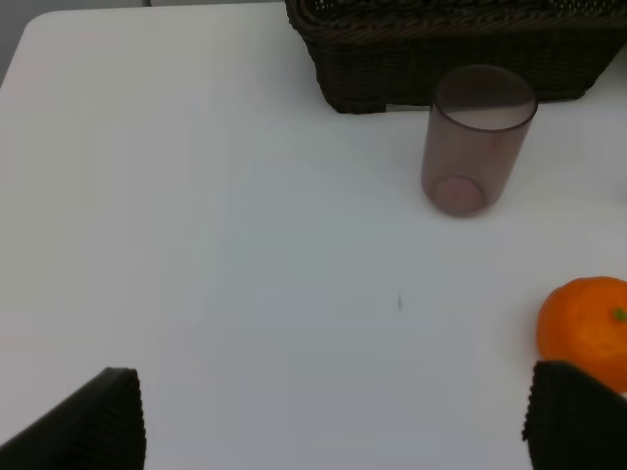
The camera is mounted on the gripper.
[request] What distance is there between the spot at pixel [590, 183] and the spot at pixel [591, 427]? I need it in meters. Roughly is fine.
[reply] Approximately 0.44 meters.
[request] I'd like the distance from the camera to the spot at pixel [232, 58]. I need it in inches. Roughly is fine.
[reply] It's 24 inches away.
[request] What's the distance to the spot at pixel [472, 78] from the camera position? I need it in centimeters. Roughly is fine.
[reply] Maybe 41 centimeters.
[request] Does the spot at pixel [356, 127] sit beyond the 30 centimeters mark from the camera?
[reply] yes
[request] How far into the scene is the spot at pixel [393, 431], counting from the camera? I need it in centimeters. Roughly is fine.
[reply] The camera is 36 centimeters from the spot at pixel [393, 431].
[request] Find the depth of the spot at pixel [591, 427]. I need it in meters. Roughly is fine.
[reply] It's about 0.09 meters away.
